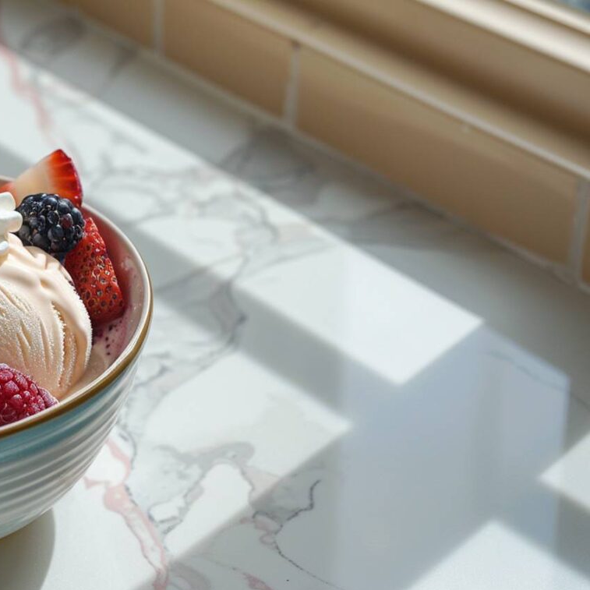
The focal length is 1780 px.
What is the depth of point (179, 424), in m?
0.53
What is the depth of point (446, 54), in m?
0.63
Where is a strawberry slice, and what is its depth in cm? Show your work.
Location: (95, 277)
Edges: (86, 219), (107, 322)
Size in pixels = √((107 − 86)² + (322 − 219)²) = 105 px
Actual size ≈ 2.9 cm
Depth = focal length × actual size / size in pixels = 1780 × 2.9 / 105 = 49.2 cm
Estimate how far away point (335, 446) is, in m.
0.52
